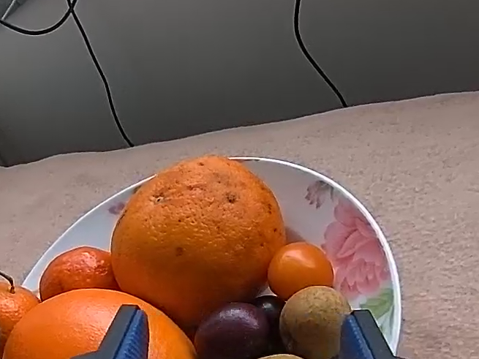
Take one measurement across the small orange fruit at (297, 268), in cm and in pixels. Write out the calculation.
Physical size ≈ 2.3 cm
Opposite edges: (267, 277), (329, 259)
Apparent size = √((329 − 267)² + (277 − 259)²) = 65 px
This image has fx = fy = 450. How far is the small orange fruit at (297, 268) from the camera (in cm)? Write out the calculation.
Distance from the camera = focal length × physical size ÷ apparent size = 450 × 2.3 ÷ 65 = 15.9 cm
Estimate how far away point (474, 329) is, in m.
0.153
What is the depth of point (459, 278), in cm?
17.2
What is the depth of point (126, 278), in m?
0.167
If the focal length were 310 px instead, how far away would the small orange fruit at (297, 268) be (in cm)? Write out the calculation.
Distance from the camera = focal length × physical size ÷ apparent size = 310 × 2.3 ÷ 65 = 11.0 cm
